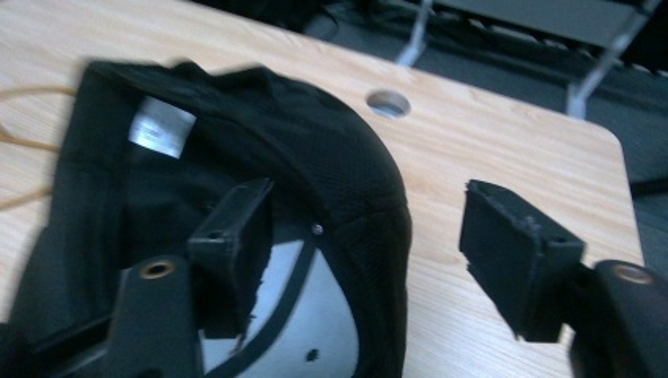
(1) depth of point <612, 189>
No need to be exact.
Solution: Looks like 33 cm.
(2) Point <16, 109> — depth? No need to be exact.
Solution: It's 33 cm away.
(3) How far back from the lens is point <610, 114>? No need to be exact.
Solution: Depth: 150 cm.
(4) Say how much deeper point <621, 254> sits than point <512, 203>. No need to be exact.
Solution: 20 cm.
